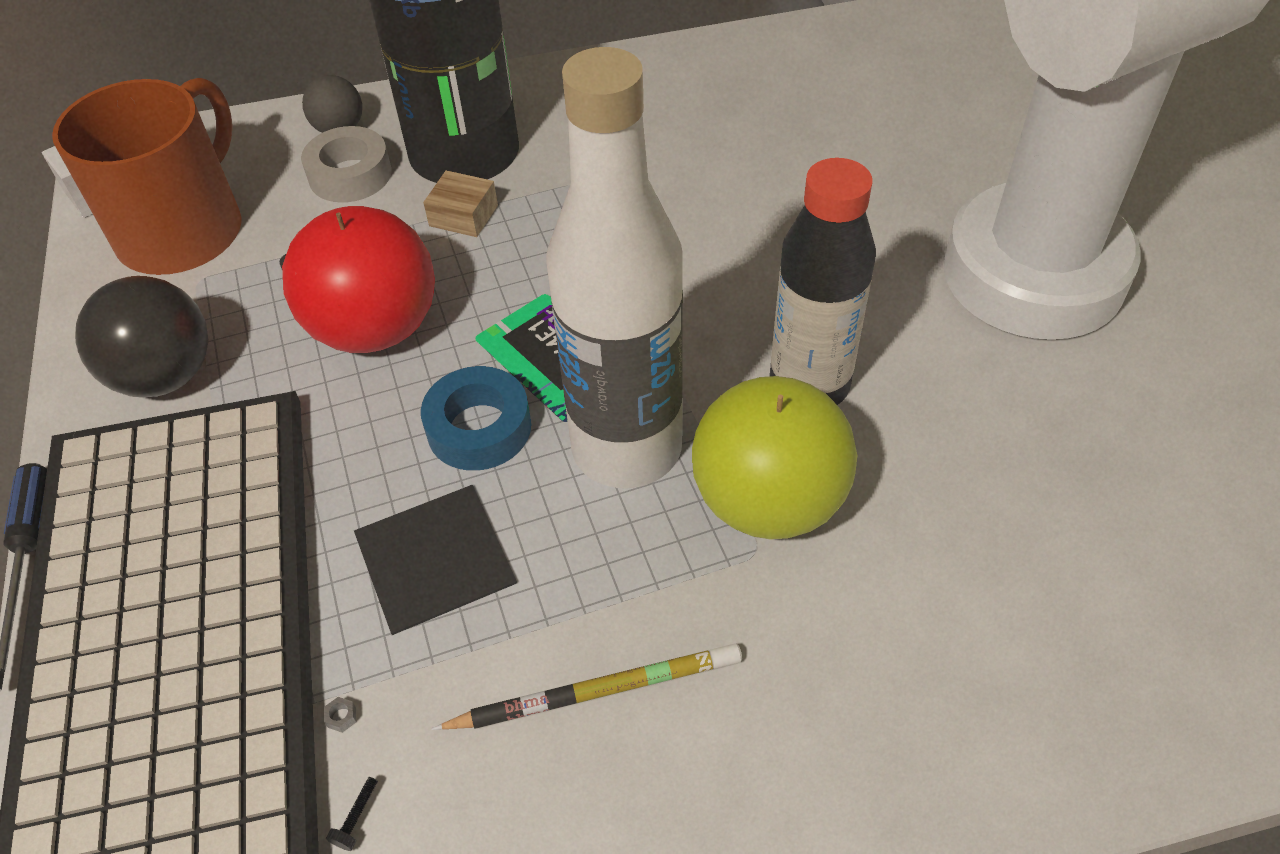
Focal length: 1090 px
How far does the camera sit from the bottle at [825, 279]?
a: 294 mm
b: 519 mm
b
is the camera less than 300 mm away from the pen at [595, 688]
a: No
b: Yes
a
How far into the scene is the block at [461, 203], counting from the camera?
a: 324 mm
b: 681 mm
b
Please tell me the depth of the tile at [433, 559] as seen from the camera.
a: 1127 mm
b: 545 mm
b
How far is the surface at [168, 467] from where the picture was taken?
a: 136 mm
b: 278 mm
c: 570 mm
c
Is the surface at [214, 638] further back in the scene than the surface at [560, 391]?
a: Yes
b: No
b
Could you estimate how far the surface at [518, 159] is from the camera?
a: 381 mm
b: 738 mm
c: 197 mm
b
